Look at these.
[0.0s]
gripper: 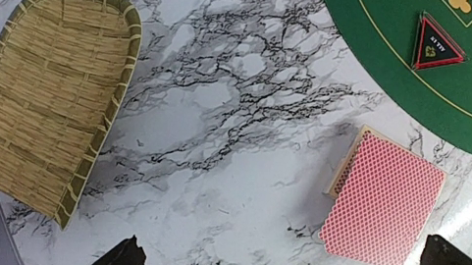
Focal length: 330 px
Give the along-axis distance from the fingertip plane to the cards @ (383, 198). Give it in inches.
4.6 inches
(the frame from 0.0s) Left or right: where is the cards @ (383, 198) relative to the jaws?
right
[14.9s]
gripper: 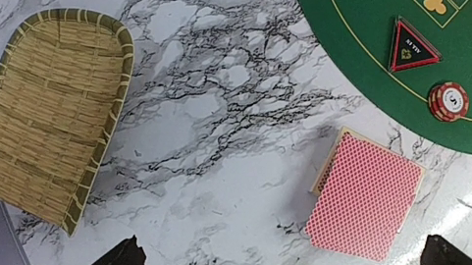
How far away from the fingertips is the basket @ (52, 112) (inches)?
11.9 inches
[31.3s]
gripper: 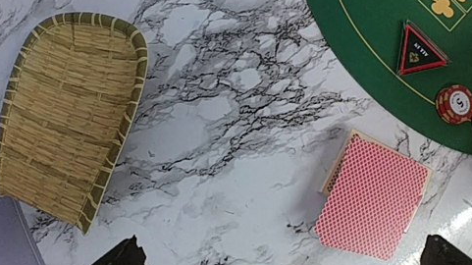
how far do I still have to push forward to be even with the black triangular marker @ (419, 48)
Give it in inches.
10.4 inches
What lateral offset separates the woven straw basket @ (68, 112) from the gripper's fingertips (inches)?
8.8 inches left
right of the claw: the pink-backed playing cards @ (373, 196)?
yep
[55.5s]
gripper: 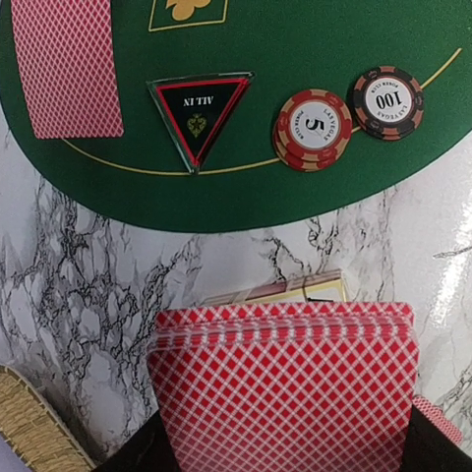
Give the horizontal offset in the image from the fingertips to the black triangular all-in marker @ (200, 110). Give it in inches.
2.0 inches left
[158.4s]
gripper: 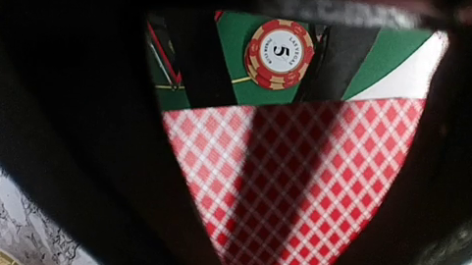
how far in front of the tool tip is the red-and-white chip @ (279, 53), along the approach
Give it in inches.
5.2 inches
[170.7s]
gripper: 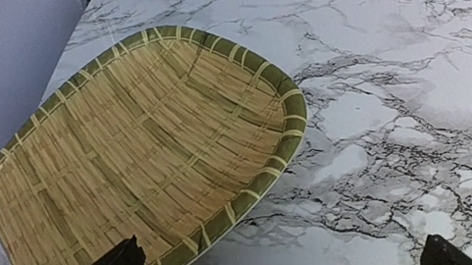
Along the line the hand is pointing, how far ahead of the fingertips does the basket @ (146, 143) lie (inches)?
4.5 inches
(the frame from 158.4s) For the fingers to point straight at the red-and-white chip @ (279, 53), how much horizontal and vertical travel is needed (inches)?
0.0 inches left, 0.9 inches up
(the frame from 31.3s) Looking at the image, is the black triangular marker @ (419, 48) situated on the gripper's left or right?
right
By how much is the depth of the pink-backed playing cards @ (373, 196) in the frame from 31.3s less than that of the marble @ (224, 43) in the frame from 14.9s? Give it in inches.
2.6 inches
